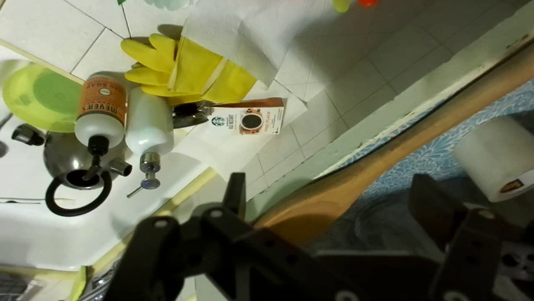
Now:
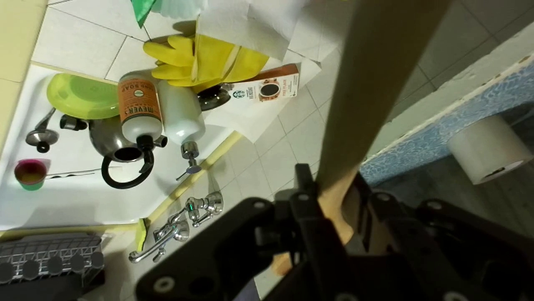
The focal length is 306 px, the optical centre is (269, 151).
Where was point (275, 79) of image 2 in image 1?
[259, 110]
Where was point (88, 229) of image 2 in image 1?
[14, 270]
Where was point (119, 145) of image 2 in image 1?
[75, 166]
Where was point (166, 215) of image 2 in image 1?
[113, 261]
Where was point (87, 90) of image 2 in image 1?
[53, 96]
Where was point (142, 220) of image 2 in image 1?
[85, 268]
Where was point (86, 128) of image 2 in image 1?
[41, 144]
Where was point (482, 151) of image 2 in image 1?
[499, 152]
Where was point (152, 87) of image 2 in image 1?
[123, 91]
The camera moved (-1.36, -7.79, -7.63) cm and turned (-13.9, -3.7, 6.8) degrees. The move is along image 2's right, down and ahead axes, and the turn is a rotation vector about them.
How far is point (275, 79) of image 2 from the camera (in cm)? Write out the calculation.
Same point in image 1: (259, 110)
Lens distortion: small
Without the rotation = (259, 110) rotated by (13.9, 3.7, -6.8) degrees = (269, 31)
Disparity in y = 31 - 79 = -48 px
Pixels from centre = 31 - 151 = -120 px
Depth = (focal length * move down - pixels from centre * move ahead) / disparity = (306 * (-7.79) - (-120) * (-7.63)) / (-48) = (-2383.74 - 915.6) / (-48) = -3299.34 / (-48) = 68.7 cm
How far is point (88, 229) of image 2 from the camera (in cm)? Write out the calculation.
Same point in image 1: (14, 270)
Lens distortion: small
Without the rotation = (14, 270) rotated by (13.9, 3.7, -6.8) degrees = (71, 212)
Disparity in x = 71 - 88 = -17 px
Pixels from centre = 71 - 269 = -198 px
Depth = (focal length * move right - pixels from centre * move ahead) / disparity = (306 * (-1.36) - (-198) * (-7.63)) / (-17) = (-416.16 - 1510.74) / (-17) = -1926.9 / (-17) = 113.3 cm
